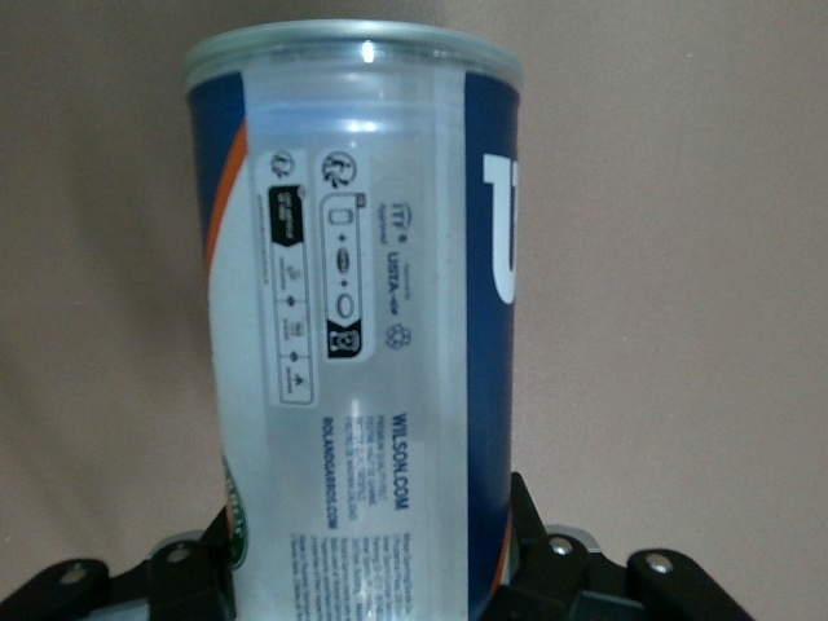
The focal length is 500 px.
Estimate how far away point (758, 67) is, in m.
0.19
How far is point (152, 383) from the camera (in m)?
0.19
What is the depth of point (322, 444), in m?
0.10
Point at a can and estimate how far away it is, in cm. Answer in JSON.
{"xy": [357, 152], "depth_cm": 8.8}
